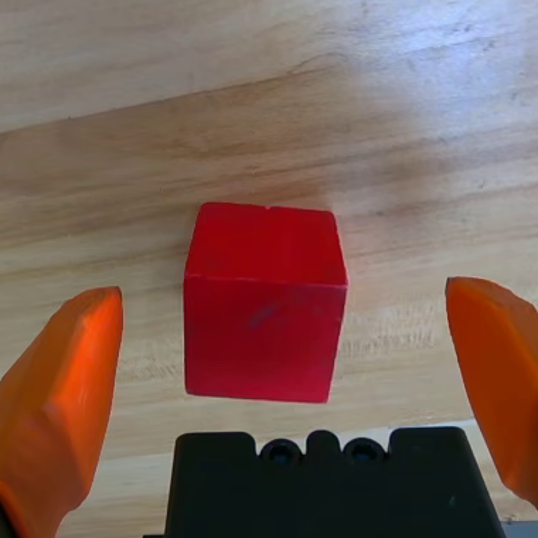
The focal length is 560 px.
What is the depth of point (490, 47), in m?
0.14
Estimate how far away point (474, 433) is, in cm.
21.6
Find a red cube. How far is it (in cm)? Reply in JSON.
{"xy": [266, 271], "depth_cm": 13.4}
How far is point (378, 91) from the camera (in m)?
0.15
